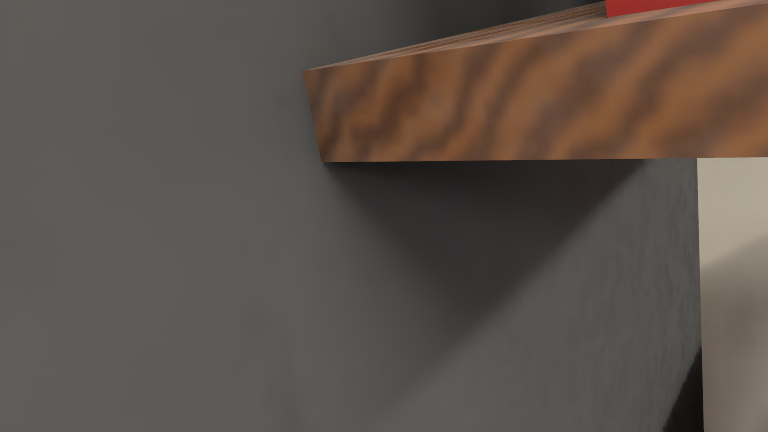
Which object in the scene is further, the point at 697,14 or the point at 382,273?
the point at 382,273

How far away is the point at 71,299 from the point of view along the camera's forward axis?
0.186 metres

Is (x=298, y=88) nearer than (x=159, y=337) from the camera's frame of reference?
No

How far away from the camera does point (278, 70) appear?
0.246 meters

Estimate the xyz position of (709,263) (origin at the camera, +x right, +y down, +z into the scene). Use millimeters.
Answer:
(680, 99, 1263)

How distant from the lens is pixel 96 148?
0.623ft

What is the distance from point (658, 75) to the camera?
173 millimetres

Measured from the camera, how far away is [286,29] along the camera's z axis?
24.9 centimetres

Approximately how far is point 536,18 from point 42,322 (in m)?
0.323

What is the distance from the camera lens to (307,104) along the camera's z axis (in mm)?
260

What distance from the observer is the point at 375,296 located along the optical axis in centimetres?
30.3

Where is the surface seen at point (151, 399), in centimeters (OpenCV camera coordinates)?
(-8.0, 6.3, 20.9)

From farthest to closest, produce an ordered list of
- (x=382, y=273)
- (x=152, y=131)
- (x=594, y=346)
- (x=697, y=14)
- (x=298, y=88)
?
1. (x=594, y=346)
2. (x=382, y=273)
3. (x=298, y=88)
4. (x=152, y=131)
5. (x=697, y=14)

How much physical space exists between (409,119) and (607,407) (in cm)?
47.7

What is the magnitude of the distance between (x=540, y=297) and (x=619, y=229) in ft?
0.613

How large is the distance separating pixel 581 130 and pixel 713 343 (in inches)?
52.54

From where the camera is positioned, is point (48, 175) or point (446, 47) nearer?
point (48, 175)

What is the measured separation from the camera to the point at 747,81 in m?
0.160

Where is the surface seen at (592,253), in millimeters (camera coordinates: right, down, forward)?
(187, 34, 542)

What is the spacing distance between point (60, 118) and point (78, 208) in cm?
2.8

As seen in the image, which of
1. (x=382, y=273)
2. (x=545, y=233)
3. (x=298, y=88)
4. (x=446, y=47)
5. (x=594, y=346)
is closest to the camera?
(x=446, y=47)

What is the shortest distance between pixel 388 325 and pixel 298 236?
81mm

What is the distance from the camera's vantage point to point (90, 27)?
0.187 m
